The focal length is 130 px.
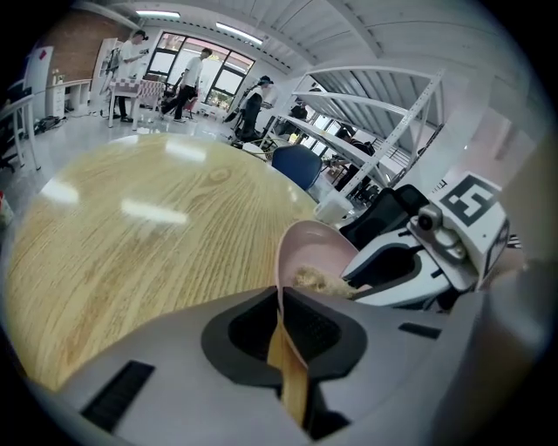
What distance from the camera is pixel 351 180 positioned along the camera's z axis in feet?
2.69

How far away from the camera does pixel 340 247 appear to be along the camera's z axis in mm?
236

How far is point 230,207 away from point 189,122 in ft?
14.15

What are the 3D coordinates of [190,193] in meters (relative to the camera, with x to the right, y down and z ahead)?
(-0.124, -0.041, 0.165)

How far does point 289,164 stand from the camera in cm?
104.2

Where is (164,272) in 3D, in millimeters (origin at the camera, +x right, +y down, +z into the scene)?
(-101, 44, 92)

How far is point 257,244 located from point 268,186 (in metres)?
0.18

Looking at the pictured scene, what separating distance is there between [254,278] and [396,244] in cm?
16.5

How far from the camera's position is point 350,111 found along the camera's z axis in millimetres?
1113

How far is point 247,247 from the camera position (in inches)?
6.40

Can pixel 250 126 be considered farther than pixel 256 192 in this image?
Yes

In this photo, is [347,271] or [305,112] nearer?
[347,271]

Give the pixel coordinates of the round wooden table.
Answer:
[131,244]

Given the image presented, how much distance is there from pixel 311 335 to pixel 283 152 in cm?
120.2

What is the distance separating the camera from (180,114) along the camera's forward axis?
7.910 ft

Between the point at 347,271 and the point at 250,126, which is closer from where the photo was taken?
the point at 347,271

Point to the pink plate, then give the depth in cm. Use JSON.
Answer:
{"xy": [312, 249], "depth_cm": 21.1}

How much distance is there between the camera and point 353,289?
126 mm

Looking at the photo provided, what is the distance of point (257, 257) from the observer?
16.1 centimetres
